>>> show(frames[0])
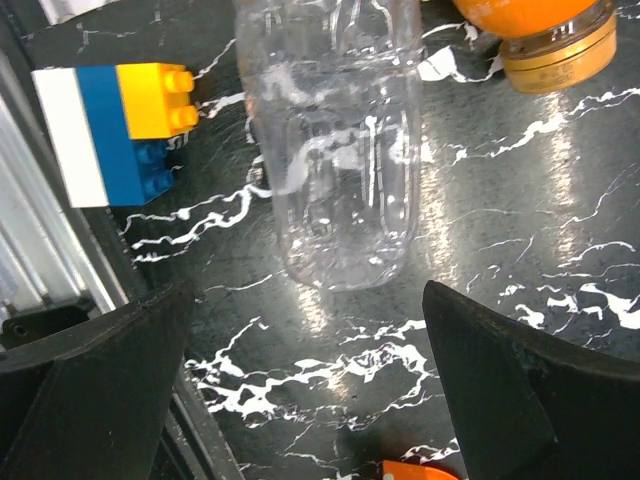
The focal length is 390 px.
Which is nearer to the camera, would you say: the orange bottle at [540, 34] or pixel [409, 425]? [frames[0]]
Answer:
the orange bottle at [540, 34]
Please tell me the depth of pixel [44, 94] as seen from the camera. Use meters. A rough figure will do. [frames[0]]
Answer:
about 0.18 meters
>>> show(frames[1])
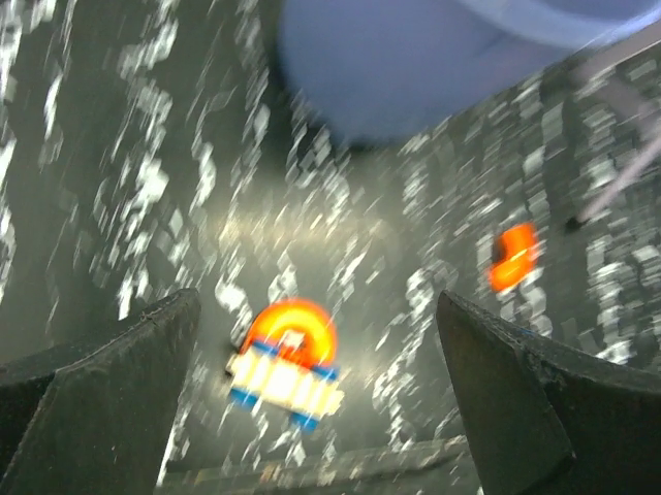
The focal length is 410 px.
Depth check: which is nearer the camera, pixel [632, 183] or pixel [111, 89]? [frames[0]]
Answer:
pixel [111, 89]
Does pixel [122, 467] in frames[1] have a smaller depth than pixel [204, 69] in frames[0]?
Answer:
yes
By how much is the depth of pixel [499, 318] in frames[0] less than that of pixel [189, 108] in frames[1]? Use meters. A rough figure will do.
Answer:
0.32 meters
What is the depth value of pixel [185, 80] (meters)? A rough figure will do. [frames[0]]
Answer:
about 0.19 meters
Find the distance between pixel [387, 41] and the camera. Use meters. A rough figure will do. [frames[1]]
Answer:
about 0.26 meters
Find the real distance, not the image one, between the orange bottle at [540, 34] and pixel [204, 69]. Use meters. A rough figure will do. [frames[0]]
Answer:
about 0.15 meters
